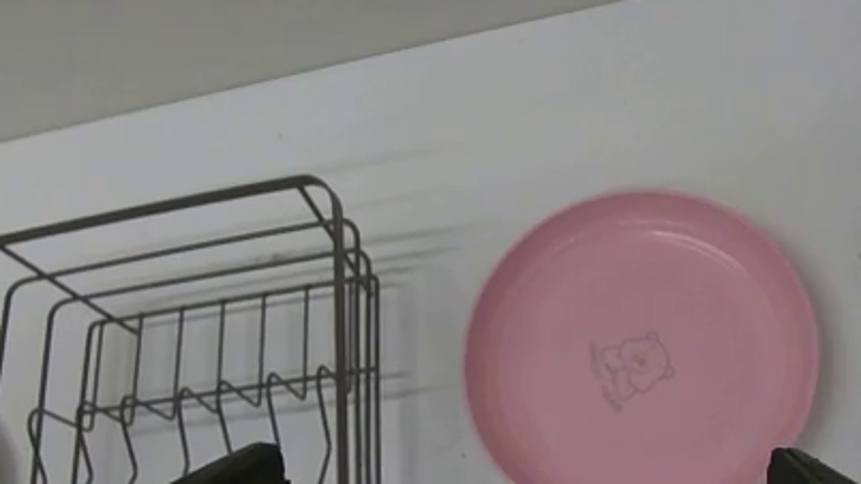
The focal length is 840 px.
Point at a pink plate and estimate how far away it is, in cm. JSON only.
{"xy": [643, 354], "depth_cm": 48.9}
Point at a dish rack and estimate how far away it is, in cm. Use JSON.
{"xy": [129, 343], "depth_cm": 57.4}
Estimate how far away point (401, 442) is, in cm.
50.9
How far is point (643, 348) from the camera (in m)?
0.490
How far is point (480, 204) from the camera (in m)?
0.544
